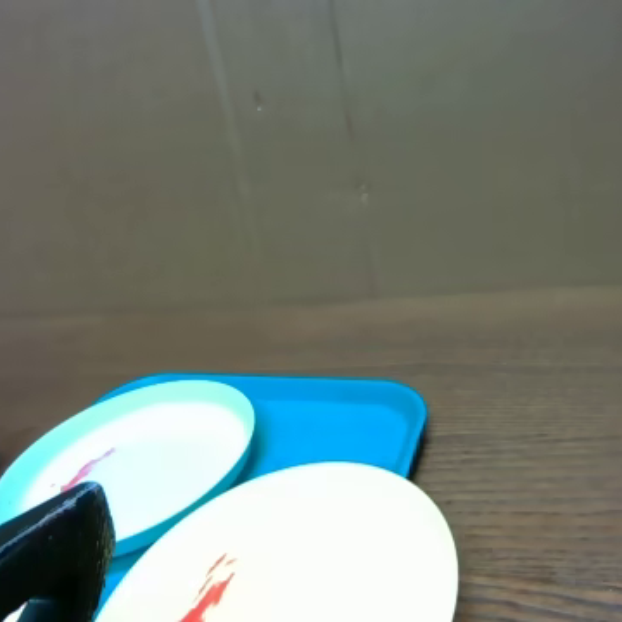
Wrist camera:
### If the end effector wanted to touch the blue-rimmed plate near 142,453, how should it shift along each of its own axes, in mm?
left by 185 mm; down by 213 mm; forward by 277 mm

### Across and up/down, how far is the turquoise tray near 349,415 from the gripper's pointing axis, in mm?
left by 23 mm; down by 186 mm

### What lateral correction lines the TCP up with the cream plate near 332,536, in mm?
left by 26 mm

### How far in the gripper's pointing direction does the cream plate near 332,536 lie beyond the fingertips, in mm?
about 163 mm

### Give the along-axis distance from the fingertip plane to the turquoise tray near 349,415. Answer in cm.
about 29.2 cm

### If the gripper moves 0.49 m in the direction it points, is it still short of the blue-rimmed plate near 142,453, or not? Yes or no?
no

